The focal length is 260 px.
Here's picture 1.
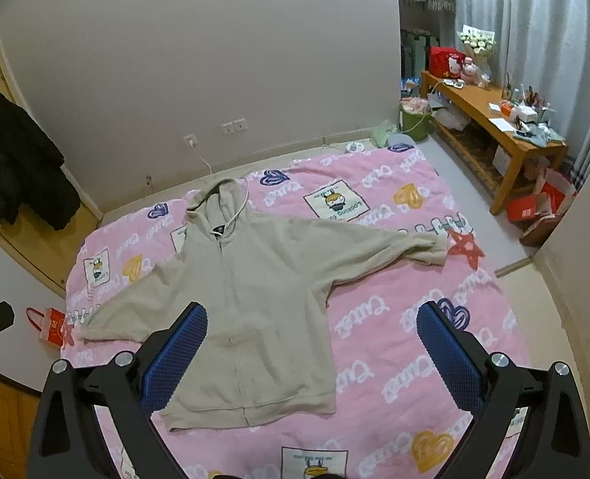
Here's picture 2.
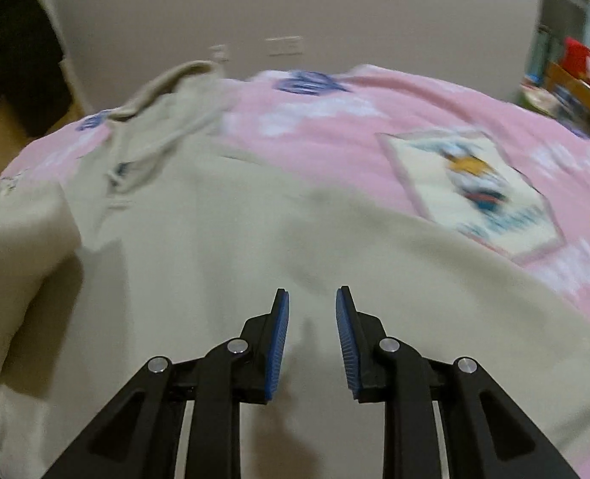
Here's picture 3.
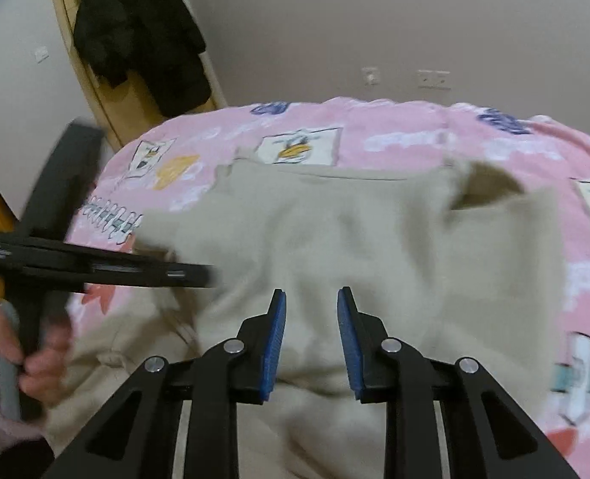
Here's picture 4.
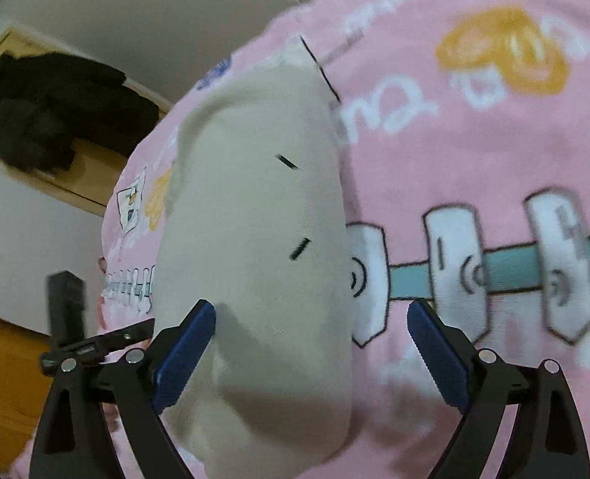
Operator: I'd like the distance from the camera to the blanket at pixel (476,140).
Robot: 11.9 centimeters
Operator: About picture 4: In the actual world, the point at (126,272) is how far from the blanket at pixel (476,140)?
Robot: 61.2 centimeters
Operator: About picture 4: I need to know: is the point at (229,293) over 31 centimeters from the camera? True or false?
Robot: false
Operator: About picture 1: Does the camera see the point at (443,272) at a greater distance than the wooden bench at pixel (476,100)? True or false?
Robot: false
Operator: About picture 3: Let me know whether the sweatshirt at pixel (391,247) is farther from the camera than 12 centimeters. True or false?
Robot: true
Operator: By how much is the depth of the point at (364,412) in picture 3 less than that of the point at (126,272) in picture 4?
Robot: 34.7 centimeters
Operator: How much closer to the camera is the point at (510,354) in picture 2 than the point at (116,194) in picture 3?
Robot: 48.0 centimeters
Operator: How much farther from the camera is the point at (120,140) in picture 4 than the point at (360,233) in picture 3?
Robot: 98.9 centimeters
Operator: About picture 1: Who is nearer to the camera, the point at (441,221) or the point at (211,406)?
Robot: the point at (211,406)
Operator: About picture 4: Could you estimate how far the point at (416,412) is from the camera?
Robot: 11.5 centimeters
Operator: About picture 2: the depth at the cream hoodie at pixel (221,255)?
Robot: 19.0 centimeters
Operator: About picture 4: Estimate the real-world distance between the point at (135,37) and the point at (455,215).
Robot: 187.0 centimeters
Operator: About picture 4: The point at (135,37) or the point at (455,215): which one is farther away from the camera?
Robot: the point at (135,37)
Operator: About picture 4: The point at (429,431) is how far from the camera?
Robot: 10.5 centimeters
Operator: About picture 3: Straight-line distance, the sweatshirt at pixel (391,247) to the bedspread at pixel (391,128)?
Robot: 26.9 centimeters
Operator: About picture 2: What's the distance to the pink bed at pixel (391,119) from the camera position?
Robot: 28.8 centimeters
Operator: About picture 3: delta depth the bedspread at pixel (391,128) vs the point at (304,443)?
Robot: 24.7 centimeters
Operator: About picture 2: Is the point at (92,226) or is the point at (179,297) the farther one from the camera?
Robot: the point at (92,226)
